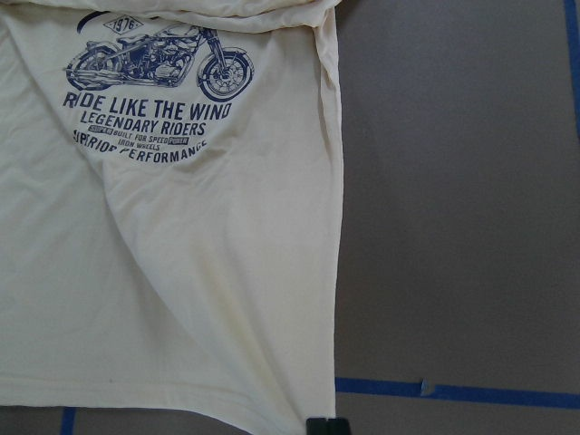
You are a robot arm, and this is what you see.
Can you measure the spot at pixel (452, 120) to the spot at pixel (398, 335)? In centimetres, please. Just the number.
18.0
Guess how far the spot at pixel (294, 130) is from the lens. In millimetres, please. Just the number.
342
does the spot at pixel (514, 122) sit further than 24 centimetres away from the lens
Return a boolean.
true
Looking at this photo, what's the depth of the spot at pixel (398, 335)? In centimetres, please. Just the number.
31.4
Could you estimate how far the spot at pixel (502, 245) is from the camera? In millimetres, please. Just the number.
322
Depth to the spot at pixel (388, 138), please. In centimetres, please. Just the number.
35.0
